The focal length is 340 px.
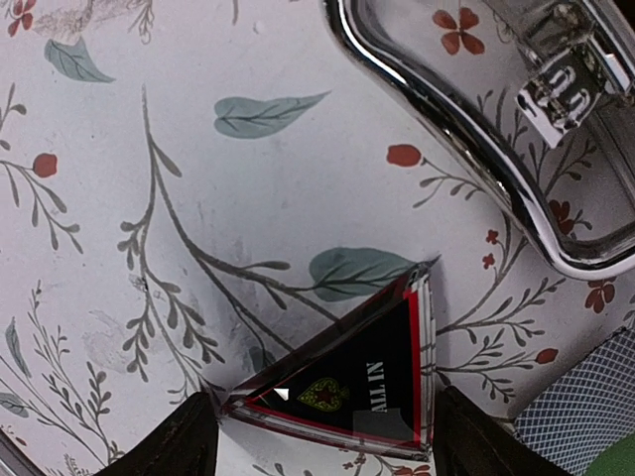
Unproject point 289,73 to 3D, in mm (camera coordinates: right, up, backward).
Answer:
(-7, 37, -72)

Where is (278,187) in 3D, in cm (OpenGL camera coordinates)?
(-0.9, 1.1, -7.8)

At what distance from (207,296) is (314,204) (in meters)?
0.037

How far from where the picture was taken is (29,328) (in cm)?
8.9

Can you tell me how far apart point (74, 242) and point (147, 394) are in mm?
54

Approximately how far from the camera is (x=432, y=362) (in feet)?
0.286

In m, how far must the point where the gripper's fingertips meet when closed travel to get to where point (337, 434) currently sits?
0.010

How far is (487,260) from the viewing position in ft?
0.270

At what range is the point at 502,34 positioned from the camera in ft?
0.223

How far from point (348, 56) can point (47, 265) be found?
105 millimetres

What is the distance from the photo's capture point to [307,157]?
7.6 cm

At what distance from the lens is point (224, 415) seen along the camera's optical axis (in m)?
0.095

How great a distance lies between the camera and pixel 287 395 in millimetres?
90

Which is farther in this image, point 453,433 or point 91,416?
point 91,416

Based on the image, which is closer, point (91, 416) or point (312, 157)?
point (312, 157)

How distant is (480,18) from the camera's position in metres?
0.067

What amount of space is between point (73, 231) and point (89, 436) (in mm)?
91

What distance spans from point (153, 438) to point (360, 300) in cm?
6.3

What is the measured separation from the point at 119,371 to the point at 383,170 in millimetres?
101

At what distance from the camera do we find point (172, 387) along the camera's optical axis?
3.65 inches

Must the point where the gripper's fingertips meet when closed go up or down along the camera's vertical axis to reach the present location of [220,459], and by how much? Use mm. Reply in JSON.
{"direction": "down", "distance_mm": 29}

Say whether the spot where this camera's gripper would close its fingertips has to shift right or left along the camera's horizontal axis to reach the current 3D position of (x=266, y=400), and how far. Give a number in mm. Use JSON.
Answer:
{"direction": "left", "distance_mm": 17}

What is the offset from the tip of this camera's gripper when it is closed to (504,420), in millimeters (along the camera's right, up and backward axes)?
(66, -15, -4)

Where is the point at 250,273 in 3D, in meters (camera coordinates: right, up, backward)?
(-0.017, -0.009, -0.083)
